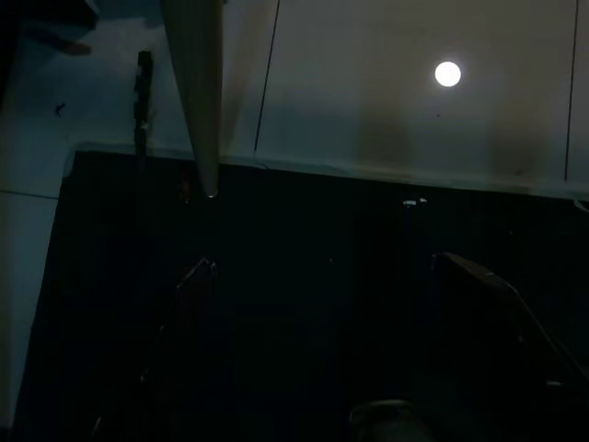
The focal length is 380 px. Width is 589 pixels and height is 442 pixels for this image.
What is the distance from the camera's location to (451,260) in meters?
0.101

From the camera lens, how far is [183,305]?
3.38 inches
